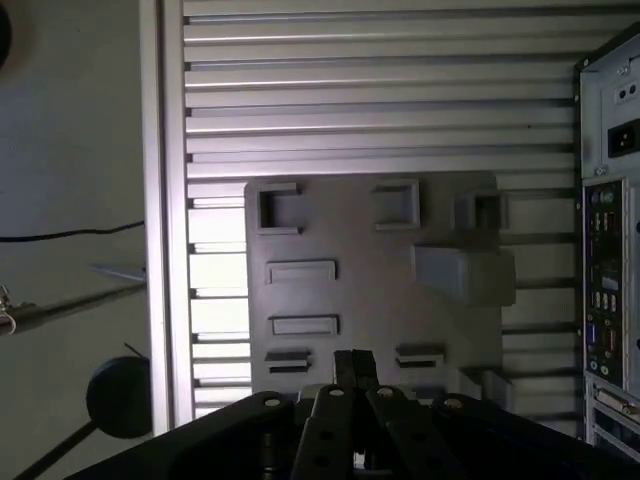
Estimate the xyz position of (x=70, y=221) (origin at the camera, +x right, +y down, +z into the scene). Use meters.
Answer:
(-0.749, -0.068, 1.173)

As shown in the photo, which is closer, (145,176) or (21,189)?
(145,176)

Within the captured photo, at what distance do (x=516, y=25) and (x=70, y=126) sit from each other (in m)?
1.244

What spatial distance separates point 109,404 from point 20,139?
0.828m

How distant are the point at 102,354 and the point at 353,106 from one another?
3.844 ft

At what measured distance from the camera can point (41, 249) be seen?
1179mm

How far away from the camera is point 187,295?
34.4 centimetres

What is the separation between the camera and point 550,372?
0.346 metres

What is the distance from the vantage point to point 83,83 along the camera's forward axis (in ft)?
3.817

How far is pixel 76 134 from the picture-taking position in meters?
1.166

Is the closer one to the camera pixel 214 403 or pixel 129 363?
pixel 214 403

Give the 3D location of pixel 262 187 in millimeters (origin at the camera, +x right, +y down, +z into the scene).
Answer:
(-44, -43, 301)

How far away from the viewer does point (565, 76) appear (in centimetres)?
34.0

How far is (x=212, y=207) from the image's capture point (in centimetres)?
34.5

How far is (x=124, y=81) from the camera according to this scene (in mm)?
1165

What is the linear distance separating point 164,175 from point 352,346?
0.221m

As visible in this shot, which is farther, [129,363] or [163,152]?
[129,363]

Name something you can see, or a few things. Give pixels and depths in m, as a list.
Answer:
- grey plastic tray (370, 291): 0.337 m
- rail (165, 201): 0.347 m
